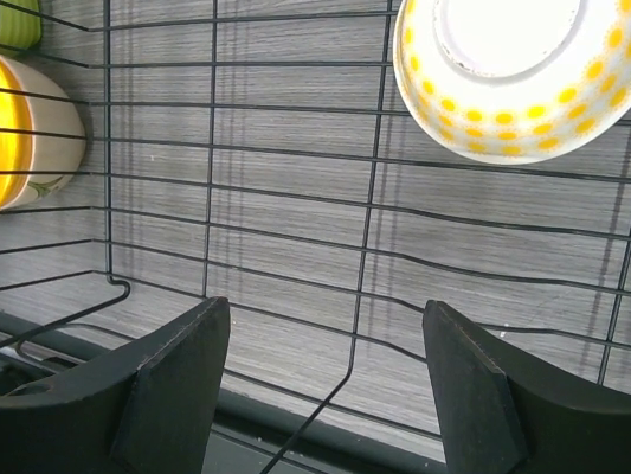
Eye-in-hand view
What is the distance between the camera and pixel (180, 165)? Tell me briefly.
Somewhere near 35.7 cm.

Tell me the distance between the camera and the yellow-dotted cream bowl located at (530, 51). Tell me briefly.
It's about 17.6 cm away.

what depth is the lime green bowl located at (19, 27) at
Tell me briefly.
Its depth is about 37.8 cm.

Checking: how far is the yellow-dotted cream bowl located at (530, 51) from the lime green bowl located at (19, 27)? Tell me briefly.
About 38.7 cm, straight-line.

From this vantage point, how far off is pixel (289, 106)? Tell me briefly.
Roughly 30.9 cm from the viewpoint.

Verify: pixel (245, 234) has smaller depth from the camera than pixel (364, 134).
Nope.

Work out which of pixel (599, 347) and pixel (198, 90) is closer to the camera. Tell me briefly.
pixel (599, 347)

